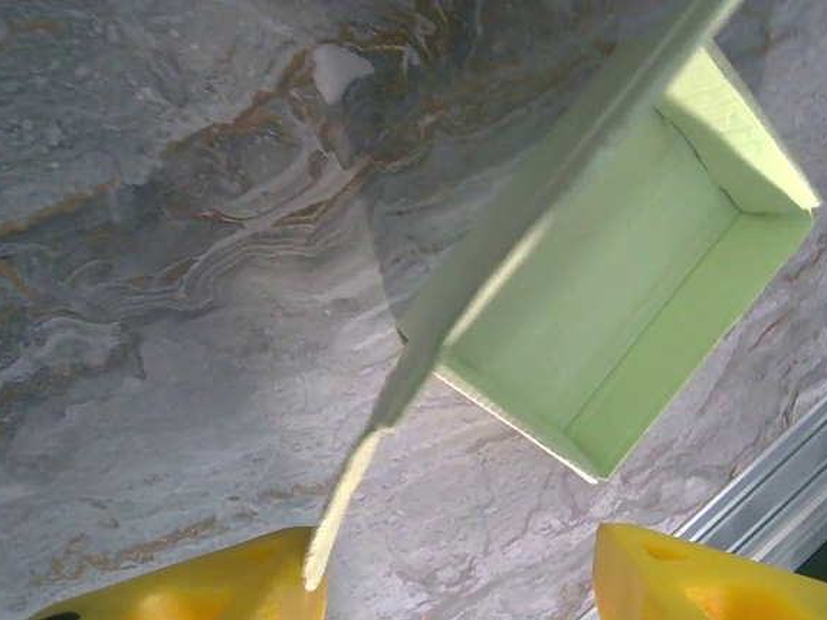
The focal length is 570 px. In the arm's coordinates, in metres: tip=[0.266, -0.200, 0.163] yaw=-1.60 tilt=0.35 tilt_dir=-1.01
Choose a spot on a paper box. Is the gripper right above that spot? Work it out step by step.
Paper box: at (616, 317)
Going straight down, the gripper lands at: (352, 342)
Gap right in the image ≈ 0.124 m
Gap up in the image ≈ 0.002 m
Image right, in the arm's axes = (cos(yaw), sin(yaw)) = (cos(-1.60), sin(-1.60)) = (-0.029, -1.000)
Image up, in the arm's axes = (-sin(yaw), cos(yaw)) = (1.000, -0.029)
Move = gap right × image right + gap up × image up = 0.124 × (-0.029, -1.000) + 0.002 × (1.000, -0.029) = (-0.002, -0.124) m
Goal = tip + move = (0.266, -0.200) + (-0.002, -0.124) = (0.264, -0.324) m
Distance to move = √((-0.002)² + (-0.124)²) = 0.124 m
Lined up (within 0.02 m)? 0.124 ≥ 0.02, so no
